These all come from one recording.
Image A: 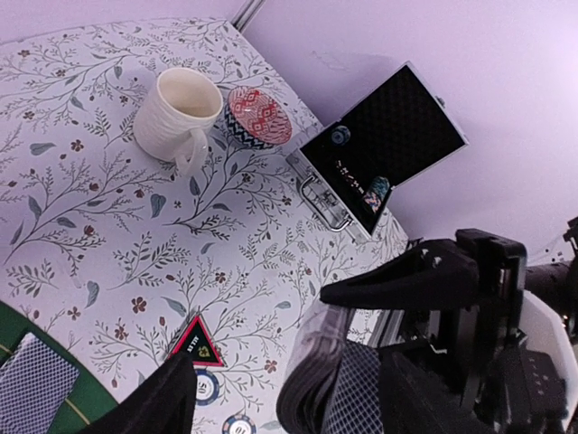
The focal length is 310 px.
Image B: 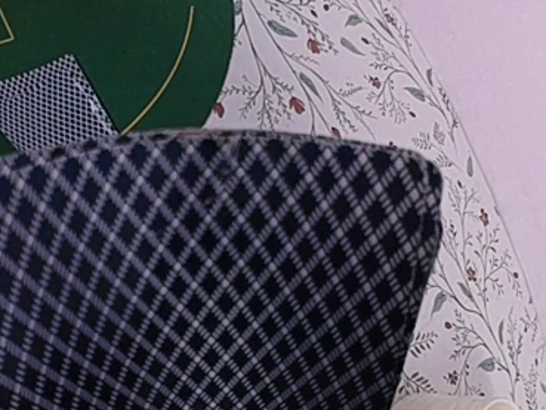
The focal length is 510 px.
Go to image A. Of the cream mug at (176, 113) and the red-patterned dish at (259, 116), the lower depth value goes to the cream mug.
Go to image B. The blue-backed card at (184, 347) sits 5.7 cm from the camera.
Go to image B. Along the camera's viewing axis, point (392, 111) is 47.2 cm out.
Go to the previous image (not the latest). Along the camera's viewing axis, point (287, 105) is 61.4 cm out.
